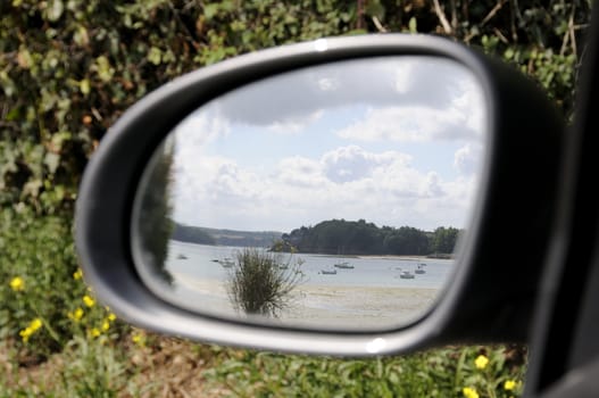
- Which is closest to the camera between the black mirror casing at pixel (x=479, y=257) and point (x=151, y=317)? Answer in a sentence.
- The black mirror casing at pixel (x=479, y=257) sits closer.
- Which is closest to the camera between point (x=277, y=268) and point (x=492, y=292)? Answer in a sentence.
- Point (x=492, y=292) sits closer.
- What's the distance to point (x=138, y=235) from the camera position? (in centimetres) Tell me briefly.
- Somewhere near 85.7cm.
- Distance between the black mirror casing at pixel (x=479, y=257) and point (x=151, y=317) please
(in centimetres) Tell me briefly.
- Estimated: 23.9cm.
